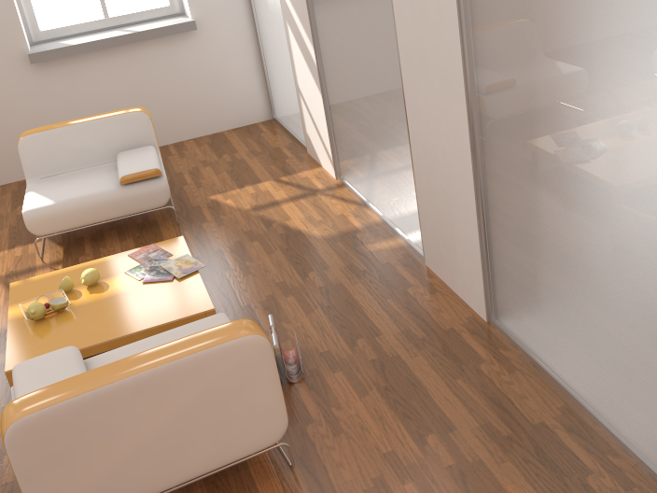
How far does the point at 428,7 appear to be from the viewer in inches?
139

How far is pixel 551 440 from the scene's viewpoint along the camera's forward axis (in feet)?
10.2

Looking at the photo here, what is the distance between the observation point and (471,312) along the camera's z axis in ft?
13.2

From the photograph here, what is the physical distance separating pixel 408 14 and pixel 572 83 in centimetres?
130

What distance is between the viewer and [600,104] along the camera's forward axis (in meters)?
2.54

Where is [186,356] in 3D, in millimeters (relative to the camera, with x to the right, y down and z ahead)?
(-478, 368, 2832)

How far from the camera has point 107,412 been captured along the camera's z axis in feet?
9.12

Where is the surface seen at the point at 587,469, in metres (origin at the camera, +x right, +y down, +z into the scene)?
(0.93, 0.80, 2.95)

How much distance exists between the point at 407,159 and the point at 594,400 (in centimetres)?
174

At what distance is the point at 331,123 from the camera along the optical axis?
5.64 meters

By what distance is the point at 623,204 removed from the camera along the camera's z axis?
8.45 feet

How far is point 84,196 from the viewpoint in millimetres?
5344

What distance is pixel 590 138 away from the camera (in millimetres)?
2651

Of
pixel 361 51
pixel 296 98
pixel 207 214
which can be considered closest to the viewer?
pixel 361 51

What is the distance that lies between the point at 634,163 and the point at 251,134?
4.98m

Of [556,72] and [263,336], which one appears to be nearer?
[556,72]

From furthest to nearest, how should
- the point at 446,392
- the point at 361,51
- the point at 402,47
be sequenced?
1. the point at 361,51
2. the point at 402,47
3. the point at 446,392

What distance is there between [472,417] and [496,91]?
1.29 metres

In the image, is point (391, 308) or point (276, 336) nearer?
point (276, 336)

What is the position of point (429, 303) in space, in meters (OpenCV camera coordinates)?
(0.51, 0.29, 4.15)

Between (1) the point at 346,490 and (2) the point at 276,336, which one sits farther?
(2) the point at 276,336

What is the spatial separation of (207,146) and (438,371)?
156 inches

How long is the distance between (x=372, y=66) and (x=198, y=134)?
3.12 m
